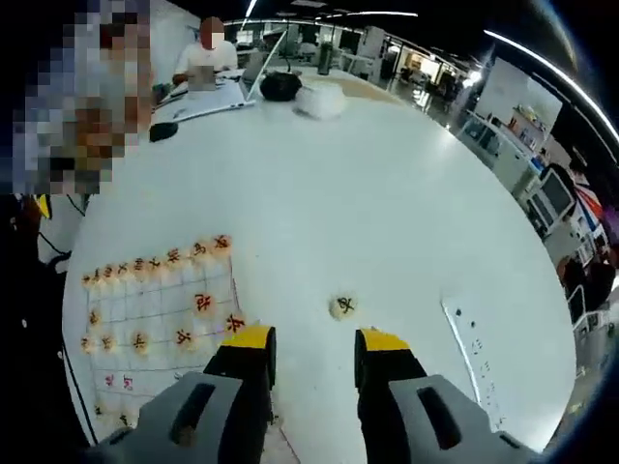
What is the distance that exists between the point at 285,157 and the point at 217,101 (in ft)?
1.30

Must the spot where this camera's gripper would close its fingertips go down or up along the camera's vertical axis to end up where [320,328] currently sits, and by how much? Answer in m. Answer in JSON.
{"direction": "down", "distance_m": 0.038}

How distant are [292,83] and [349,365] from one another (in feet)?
2.25

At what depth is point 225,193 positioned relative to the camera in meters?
0.27

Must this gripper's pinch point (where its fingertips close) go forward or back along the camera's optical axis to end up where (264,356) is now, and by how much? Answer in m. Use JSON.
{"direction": "back", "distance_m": 0.053}

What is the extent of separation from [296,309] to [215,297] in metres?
0.09

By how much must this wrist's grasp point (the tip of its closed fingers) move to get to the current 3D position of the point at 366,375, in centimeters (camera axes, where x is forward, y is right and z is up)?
(-5.5, 1.1, -0.7)

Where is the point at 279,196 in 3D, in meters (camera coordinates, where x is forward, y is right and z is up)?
(0.282, -0.050, 0.052)

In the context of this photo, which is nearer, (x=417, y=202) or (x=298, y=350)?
(x=298, y=350)

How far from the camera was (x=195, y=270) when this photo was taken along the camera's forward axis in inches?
7.87

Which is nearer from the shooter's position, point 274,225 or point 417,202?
point 274,225

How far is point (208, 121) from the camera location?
42.1cm

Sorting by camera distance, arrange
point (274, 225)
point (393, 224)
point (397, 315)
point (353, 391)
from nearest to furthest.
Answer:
point (353, 391) < point (397, 315) < point (274, 225) < point (393, 224)

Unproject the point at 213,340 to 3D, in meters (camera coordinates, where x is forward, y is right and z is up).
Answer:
(0.160, -0.098, -0.104)

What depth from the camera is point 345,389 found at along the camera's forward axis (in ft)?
0.49

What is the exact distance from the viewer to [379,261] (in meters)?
0.24

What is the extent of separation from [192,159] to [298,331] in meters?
0.35

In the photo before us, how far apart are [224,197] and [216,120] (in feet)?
1.03

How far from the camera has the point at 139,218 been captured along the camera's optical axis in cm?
22.5

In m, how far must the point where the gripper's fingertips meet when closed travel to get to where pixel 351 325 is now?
0.08

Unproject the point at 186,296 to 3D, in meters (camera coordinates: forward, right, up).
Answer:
(0.180, -0.138, -0.068)

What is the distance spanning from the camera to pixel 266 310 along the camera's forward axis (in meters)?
0.19

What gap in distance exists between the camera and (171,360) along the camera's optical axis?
136 millimetres

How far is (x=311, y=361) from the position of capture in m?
0.17

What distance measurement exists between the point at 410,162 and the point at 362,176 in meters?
0.15

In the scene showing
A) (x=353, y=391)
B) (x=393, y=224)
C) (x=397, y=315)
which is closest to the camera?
(x=353, y=391)

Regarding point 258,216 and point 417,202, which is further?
point 417,202
